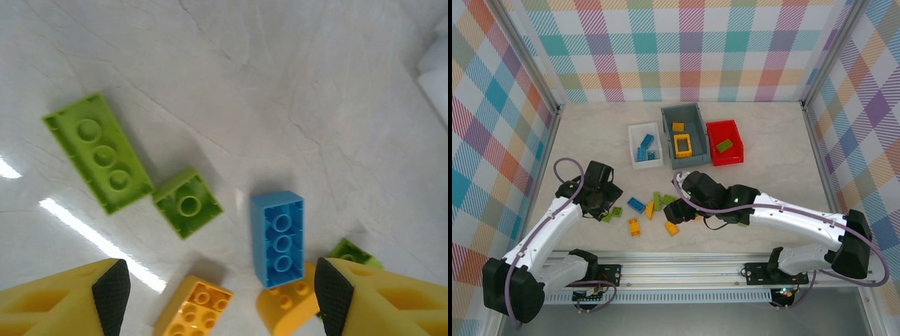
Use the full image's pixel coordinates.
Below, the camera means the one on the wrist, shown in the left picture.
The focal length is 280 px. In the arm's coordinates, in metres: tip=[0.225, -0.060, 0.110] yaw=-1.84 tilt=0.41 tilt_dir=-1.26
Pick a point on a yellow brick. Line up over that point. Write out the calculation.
Yellow brick: pixel (197, 314)
Spot straight below the gripper: (177, 201)
Error right in the picture ~ 0.009 m
Error up in the picture ~ -0.081 m
Picture right, in the arm's axes = (cos(yaw), sin(yaw)) = (cos(-1.84), sin(-1.84)) = (-0.266, -0.964)
Picture up, in the arm's axes = (-sin(yaw), cos(yaw)) = (0.964, -0.266)
Move = error right * picture right + error up * picture up = 0.009 * (-0.266, -0.964) + (-0.081) * (0.964, -0.266) = (-0.080, 0.013) m
Target = tip + move = (0.225, -0.060) + (-0.080, 0.013) = (0.145, -0.047) m
Distance to move = sqrt((-0.080)**2 + 0.013**2) = 0.081 m
Already lined up (within 0.02 m)? 0.081 >= 0.02, so no
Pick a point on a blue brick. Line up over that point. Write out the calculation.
Blue brick: pixel (279, 230)
Spot straight below the gripper: (177, 201)
Error right in the picture ~ 0.067 m
Error up in the picture ~ -0.028 m
Picture right, in the arm's axes = (cos(yaw), sin(yaw)) = (cos(-1.84), sin(-1.84)) = (-0.266, -0.964)
Picture up, in the arm's axes = (-sin(yaw), cos(yaw)) = (0.964, -0.266)
Move = error right * picture right + error up * picture up = 0.067 * (-0.266, -0.964) + (-0.028) * (0.964, -0.266) = (-0.045, -0.057) m
Target = tip + move = (0.225, -0.060) + (-0.045, -0.057) = (0.180, -0.117) m
Distance to move = sqrt((-0.045)**2 + (-0.057)**2) = 0.073 m
Already lined up (within 0.02 m)? 0.073 >= 0.02, so no
